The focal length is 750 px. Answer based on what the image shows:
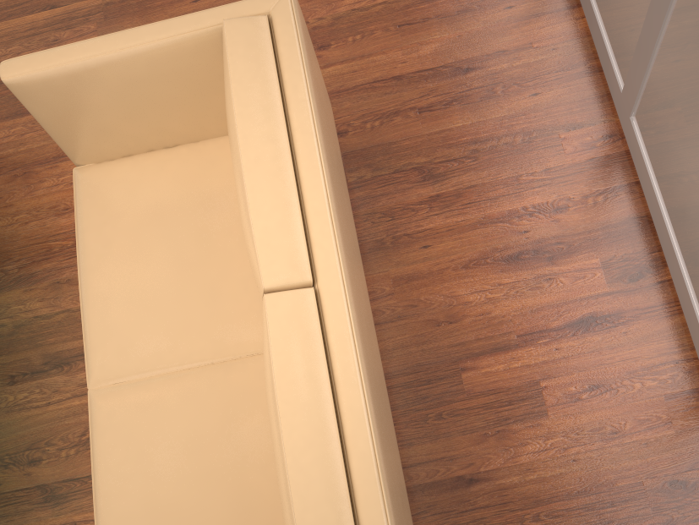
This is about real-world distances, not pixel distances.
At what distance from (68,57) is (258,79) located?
576mm

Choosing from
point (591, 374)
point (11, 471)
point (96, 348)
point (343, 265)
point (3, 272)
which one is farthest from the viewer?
point (3, 272)

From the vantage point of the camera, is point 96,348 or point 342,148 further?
point 342,148

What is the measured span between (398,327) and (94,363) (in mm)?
988

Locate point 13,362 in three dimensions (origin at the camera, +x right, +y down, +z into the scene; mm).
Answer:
(-1224, 365, 2730)

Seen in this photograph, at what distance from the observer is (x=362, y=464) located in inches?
63.3

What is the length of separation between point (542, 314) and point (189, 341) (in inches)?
45.5

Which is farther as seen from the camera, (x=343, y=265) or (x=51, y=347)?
(x=51, y=347)

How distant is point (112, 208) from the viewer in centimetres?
240

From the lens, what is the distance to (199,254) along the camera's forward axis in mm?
2303

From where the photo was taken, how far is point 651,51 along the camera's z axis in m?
2.28

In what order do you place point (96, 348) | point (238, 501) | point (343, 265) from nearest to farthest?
point (343, 265) < point (238, 501) < point (96, 348)

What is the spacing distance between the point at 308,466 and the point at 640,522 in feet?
3.94

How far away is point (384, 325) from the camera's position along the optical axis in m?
2.56

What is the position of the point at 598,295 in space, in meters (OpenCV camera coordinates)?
(0.84, 0.11, 2.48)

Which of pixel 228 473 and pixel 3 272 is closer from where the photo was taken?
pixel 228 473

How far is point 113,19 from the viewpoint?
3.26 meters

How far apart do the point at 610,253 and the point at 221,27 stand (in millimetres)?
1437

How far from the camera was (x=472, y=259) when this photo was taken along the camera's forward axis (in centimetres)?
260

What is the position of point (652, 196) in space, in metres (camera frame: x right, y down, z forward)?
(1.01, -0.22, 2.49)

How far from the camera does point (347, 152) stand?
2842 mm

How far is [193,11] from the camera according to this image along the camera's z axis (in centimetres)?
321

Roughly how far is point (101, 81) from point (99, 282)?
1.92 feet
